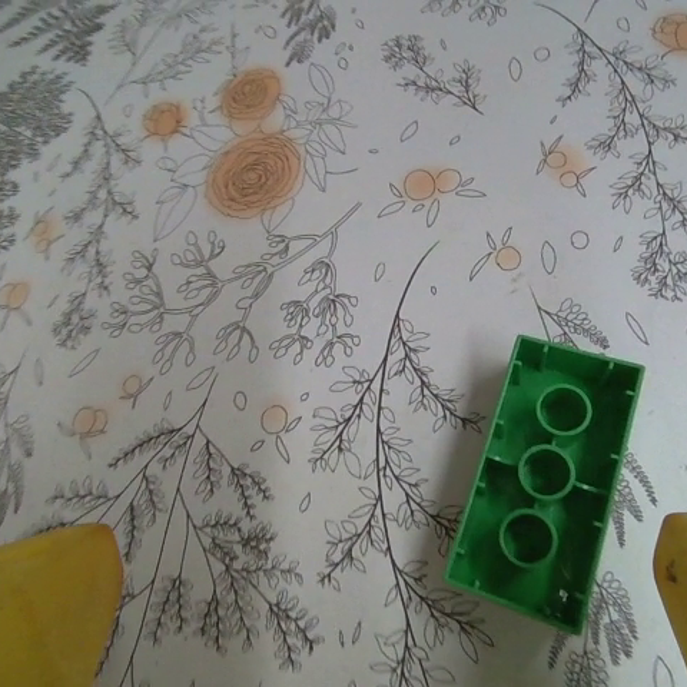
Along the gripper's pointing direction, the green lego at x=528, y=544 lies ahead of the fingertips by 29 millimetres.
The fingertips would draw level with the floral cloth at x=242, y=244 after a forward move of 129 millimetres.
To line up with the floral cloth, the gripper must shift left.
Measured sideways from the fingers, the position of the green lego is 34 millimetres to the right.
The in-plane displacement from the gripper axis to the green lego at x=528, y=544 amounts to 34 millimetres to the right and 28 millimetres down.
